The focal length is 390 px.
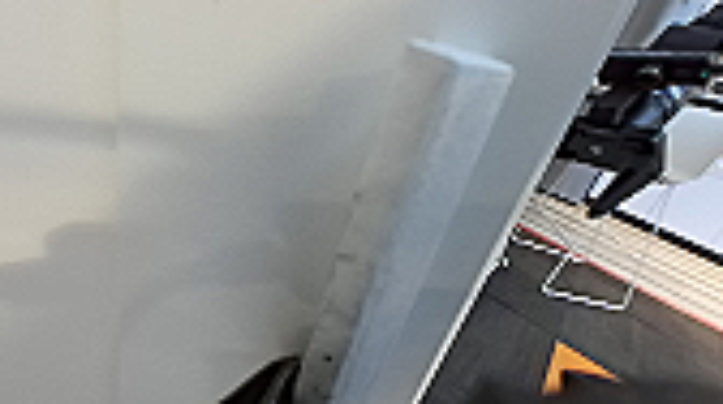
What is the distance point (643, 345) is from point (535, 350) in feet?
2.344

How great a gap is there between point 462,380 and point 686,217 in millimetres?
2368

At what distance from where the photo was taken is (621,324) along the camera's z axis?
2036 mm

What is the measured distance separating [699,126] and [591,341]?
109.5 cm

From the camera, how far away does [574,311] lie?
79.21 inches

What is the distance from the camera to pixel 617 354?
181.2cm

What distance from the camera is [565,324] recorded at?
1901 millimetres

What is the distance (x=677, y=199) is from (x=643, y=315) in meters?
1.063

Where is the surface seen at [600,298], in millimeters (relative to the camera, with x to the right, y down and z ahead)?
(1385, 493, 2191)

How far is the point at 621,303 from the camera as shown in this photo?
2223 millimetres

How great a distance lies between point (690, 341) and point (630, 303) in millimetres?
319

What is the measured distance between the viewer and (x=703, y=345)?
2.095m

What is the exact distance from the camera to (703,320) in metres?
2.264

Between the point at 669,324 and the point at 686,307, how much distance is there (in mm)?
267

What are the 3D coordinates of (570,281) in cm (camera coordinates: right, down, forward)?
(125.4, 40.8, 226.5)

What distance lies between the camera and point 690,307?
7.598 ft

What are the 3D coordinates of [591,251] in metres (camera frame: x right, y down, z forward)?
(1.547, 0.259, 2.537)

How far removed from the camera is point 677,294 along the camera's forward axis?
2361 mm
